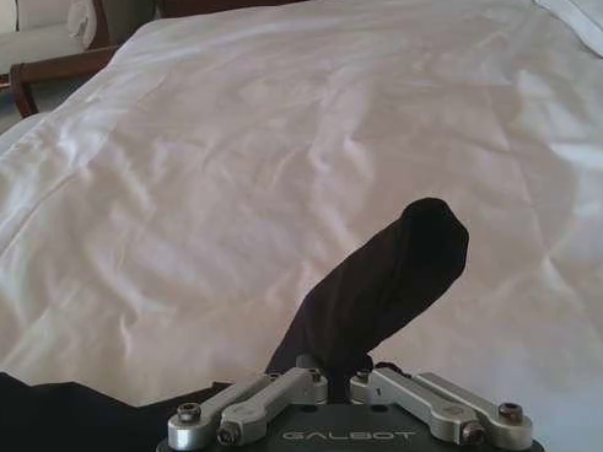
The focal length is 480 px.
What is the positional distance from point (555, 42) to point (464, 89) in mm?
219

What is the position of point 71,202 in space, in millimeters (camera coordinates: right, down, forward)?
(-329, -34, 695)

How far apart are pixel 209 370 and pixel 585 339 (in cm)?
30.0

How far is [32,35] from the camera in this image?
127.58 inches

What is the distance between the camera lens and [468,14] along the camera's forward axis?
102.9cm

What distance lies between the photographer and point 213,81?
0.993m

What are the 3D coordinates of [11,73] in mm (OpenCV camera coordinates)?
(-1010, -532, 1712)

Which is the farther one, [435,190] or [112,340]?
[435,190]

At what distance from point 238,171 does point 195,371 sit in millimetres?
334

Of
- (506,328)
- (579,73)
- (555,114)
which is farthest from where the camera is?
(579,73)

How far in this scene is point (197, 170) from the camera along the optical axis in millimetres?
710

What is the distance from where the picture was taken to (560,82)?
27.00 inches

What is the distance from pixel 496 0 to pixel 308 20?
0.438 metres

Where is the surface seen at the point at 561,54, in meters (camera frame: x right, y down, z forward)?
(0.415, -0.273, 0.771)

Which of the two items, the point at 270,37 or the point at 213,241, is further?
the point at 270,37

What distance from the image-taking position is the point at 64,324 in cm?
49.7

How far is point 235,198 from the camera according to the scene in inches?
24.78

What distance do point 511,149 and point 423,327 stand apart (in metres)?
0.318

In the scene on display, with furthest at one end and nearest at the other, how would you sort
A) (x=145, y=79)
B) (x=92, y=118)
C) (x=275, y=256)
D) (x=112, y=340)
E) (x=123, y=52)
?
(x=123, y=52)
(x=145, y=79)
(x=92, y=118)
(x=275, y=256)
(x=112, y=340)

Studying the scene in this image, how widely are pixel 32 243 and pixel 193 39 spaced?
32.63 inches

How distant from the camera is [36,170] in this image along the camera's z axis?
843 millimetres

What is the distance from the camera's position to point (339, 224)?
55.2 cm

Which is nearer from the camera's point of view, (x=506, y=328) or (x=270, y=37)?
(x=506, y=328)
